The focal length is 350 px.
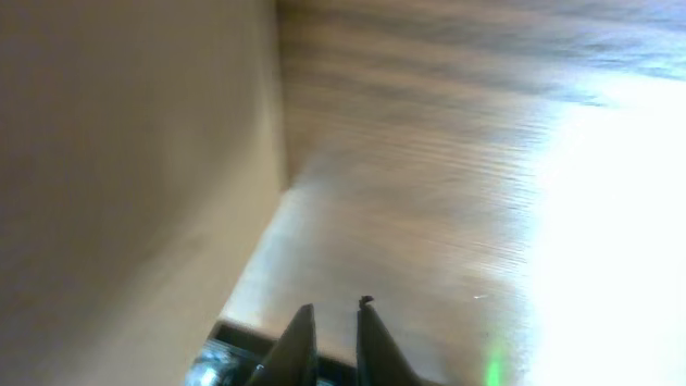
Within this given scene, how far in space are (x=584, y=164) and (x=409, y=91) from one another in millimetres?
57

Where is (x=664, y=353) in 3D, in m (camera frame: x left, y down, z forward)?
(-0.150, 0.075, 0.166)

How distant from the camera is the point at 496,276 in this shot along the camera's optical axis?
16.2cm

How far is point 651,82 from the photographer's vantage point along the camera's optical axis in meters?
0.085

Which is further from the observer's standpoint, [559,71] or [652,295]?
[652,295]

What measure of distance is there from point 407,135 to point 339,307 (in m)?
0.160

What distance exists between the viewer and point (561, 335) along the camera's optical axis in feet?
0.596

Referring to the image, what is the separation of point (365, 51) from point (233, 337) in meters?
0.366

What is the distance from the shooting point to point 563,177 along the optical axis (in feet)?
0.369

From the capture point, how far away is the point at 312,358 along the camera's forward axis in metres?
0.078

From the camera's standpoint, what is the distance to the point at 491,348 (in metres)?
0.219

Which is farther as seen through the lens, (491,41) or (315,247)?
(315,247)

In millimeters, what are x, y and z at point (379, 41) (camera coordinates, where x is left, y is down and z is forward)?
(-10, -42, 98)

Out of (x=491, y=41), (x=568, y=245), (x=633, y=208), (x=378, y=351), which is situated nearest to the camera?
(x=378, y=351)

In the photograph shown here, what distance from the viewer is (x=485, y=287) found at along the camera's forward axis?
0.171m

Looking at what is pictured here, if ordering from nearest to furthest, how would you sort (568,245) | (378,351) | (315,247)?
(378,351), (568,245), (315,247)

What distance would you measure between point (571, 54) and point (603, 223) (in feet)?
0.214

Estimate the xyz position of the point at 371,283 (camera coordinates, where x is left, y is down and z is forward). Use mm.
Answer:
(-16, 52, 204)

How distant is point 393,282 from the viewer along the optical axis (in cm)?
19.5

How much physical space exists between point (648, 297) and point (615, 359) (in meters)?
0.064

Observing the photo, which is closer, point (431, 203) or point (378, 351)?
point (378, 351)

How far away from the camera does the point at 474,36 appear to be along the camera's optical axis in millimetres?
90

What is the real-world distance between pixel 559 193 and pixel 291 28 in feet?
0.329
